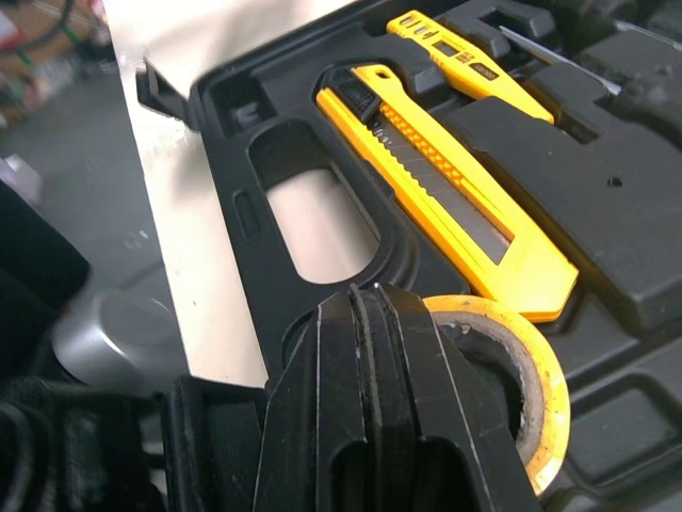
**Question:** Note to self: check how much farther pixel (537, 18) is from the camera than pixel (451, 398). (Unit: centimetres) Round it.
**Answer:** 9

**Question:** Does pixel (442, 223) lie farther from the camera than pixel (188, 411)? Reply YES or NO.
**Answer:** YES.

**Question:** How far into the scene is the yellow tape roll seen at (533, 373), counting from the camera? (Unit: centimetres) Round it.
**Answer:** 9

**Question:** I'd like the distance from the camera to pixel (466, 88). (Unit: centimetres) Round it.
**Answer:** 15

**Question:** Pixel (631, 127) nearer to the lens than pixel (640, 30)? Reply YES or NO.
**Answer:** YES.

